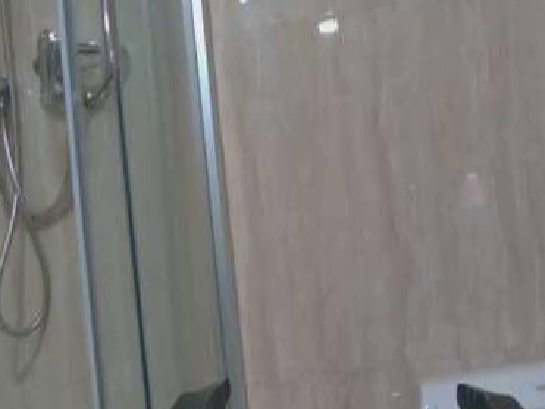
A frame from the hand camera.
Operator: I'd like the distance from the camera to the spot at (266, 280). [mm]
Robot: 1009 mm.
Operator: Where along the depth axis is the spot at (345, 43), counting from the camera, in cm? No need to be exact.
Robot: Its depth is about 103 cm.
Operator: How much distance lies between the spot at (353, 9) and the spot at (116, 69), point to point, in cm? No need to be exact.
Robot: Just about 54 cm.
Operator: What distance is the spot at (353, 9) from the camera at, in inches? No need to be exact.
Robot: 40 in.
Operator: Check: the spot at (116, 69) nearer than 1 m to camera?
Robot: Yes
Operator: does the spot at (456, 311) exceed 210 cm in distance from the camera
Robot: No
